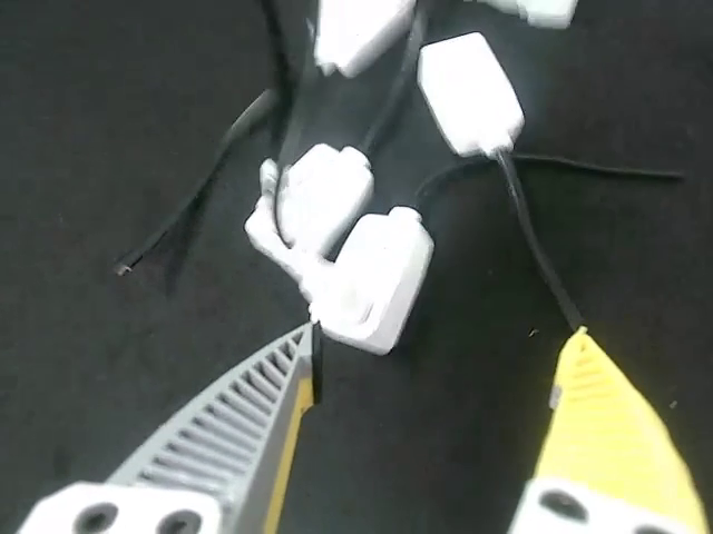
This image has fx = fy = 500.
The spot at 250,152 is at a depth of eight inches.
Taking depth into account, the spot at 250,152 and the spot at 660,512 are seven inches apart.
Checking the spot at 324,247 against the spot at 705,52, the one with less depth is the spot at 324,247.
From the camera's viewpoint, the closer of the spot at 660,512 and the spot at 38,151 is the spot at 660,512.
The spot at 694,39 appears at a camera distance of nine inches.
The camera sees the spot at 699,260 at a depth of eight inches.
